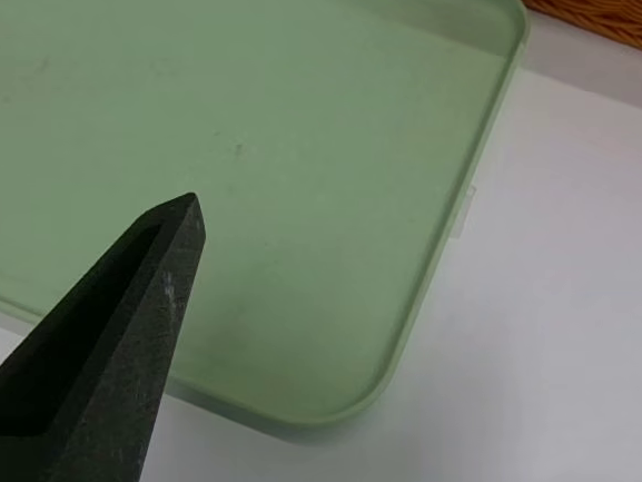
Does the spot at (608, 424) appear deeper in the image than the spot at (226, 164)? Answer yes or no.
No
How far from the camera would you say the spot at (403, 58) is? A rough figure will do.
15 inches
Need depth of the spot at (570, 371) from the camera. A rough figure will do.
11 inches
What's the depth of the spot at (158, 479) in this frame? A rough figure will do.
11 inches
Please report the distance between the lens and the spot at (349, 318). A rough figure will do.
12 inches
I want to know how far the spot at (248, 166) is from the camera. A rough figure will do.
14 inches
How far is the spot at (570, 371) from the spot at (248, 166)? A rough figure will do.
7 inches
